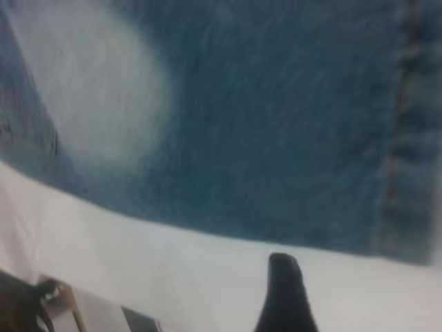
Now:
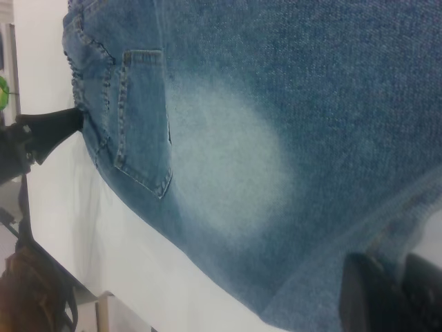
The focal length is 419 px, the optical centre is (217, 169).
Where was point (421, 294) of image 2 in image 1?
on the gripper
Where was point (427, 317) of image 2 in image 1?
on the gripper
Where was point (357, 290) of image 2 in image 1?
on the gripper
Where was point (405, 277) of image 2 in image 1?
on the gripper
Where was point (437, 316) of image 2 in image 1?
on the gripper
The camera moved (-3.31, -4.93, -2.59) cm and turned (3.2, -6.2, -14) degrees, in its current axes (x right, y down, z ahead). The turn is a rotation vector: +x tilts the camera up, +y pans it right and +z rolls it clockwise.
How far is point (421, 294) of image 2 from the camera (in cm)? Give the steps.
In image 1: it moves with the camera, so can't triangulate
Depth by eye ≈ 10.0 cm
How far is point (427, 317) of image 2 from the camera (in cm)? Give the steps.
In image 1: it moves with the camera, so can't triangulate
Depth by eye ≈ 9.4 cm
